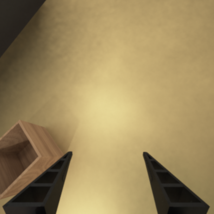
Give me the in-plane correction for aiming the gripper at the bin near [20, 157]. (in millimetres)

238 mm left; 162 mm down.

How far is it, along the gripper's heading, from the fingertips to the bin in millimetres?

159 mm.

